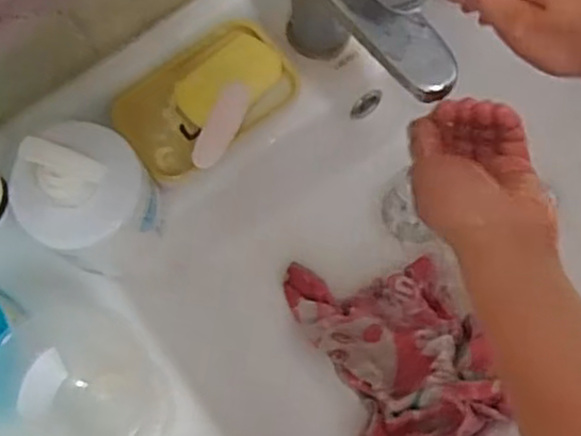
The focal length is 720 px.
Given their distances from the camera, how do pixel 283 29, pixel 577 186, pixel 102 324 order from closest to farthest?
pixel 102 324, pixel 283 29, pixel 577 186

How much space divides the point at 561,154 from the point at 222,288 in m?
0.329

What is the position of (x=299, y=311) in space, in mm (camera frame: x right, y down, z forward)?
(7, 80, 616)

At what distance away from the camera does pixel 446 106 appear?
1.531 feet

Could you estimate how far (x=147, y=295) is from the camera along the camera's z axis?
0.554 meters

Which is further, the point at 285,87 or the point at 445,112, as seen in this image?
the point at 285,87

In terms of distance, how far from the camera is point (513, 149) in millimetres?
466

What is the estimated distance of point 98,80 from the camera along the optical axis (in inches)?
21.32

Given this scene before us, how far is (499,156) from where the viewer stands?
0.468m

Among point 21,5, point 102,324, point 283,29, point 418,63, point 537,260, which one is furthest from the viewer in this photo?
point 283,29

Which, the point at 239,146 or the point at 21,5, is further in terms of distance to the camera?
the point at 239,146

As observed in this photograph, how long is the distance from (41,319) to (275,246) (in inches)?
8.45

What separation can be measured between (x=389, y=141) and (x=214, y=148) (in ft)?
0.650

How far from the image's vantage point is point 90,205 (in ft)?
1.457

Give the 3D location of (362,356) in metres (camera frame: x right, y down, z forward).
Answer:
(0.060, 0.114, 0.593)

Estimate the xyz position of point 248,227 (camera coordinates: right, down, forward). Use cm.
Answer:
(-3.6, 0.8, 63.6)

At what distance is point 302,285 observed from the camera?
0.640 meters

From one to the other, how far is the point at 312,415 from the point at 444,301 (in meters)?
0.152

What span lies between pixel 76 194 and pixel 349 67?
0.237 m

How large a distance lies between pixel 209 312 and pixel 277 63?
20.8 centimetres

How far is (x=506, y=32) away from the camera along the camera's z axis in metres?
0.431

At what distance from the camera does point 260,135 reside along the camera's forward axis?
55.2 cm
